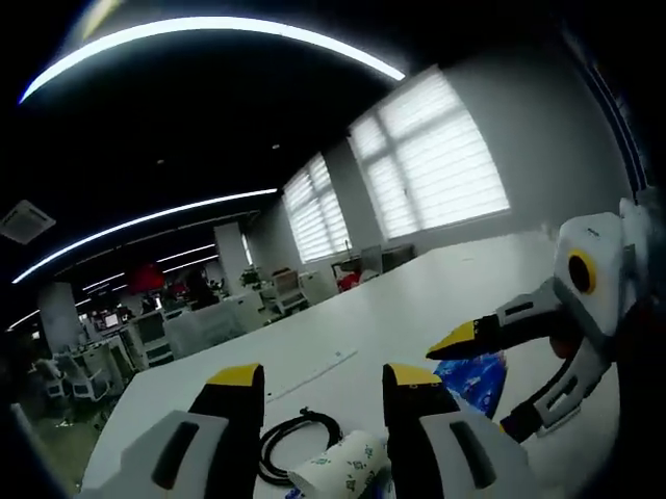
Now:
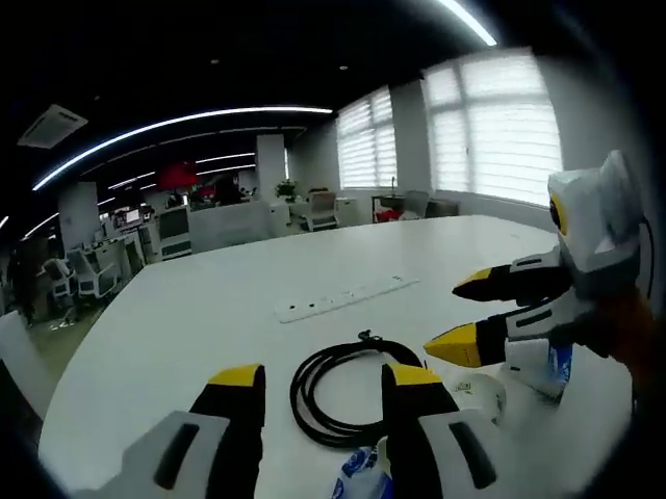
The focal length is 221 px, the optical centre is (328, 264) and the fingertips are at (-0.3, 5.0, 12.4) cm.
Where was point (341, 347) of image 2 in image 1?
[288, 423]
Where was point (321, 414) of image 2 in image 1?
[275, 469]
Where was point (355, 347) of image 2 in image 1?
[298, 421]
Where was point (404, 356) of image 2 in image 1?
[333, 427]
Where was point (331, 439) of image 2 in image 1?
[281, 481]
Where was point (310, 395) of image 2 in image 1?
[266, 459]
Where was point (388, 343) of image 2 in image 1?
[320, 415]
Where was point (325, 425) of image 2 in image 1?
[278, 475]
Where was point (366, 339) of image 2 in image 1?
[305, 413]
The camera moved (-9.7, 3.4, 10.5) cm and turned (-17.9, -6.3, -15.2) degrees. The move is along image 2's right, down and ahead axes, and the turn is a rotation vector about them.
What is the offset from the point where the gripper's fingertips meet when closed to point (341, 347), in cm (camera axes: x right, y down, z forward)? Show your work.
Match in image 1: (288, 423)
Lens distortion: too large to triangulate
Depth ≈ 25.1 cm
Right of the camera ≈ 1.6 cm
Down from the camera ≈ 9.9 cm
Offset = (right, down, depth) - fingertips = (1.6, 9.9, 25.1) - (-0.3, 5.0, 12.4) = (1.9, 4.9, 12.7) cm
Between the fingers? no
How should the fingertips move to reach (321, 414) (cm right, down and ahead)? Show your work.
Match in image 1: (275, 469)
Lens distortion: too large to triangulate
Depth ≈ 16.4 cm
Right of the camera ≈ -0.6 cm
Down from the camera ≈ 13.3 cm
Offset = (right, down, depth) - fingertips = (-0.6, 13.3, 16.4) - (-0.3, 5.0, 12.4) = (-0.3, 8.3, 4.0) cm
Between the fingers? no
